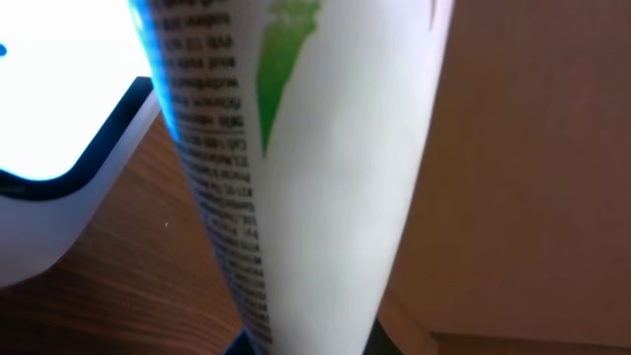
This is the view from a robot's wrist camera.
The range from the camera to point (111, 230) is 16.9 centimetres.
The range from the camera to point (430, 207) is 30.5 centimetres.
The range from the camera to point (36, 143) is 9.2 centimetres.
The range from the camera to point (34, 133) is 9.1 centimetres.
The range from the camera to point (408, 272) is 42.4 centimetres.
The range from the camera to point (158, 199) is 19.5 centimetres.
